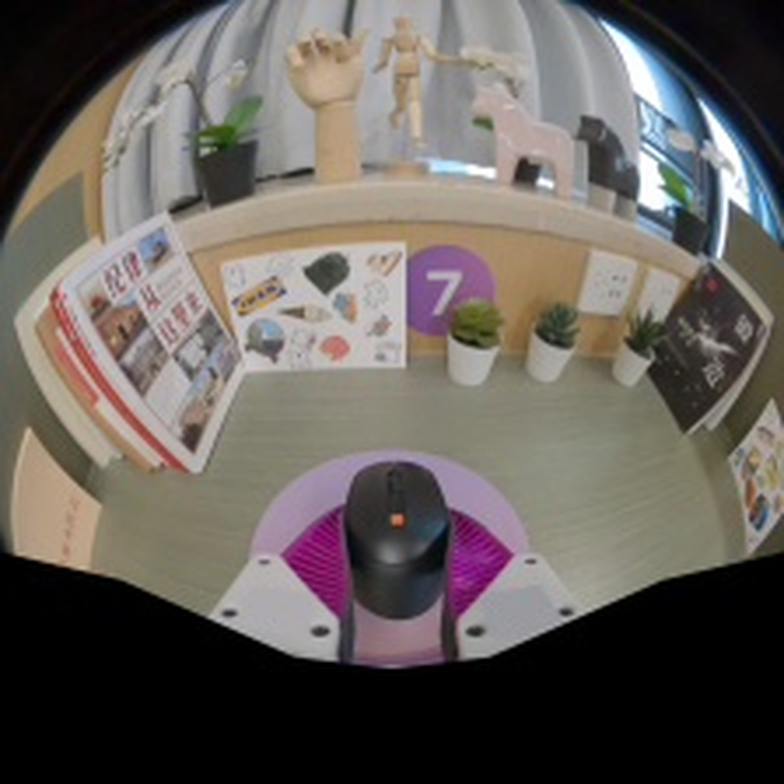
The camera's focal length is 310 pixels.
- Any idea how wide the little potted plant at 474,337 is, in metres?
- about 0.054 m
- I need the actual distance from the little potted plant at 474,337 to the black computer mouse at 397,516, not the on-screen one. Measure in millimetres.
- about 239 mm
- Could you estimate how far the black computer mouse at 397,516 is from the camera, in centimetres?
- about 11.9 cm
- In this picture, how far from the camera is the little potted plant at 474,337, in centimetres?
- about 31.5 cm
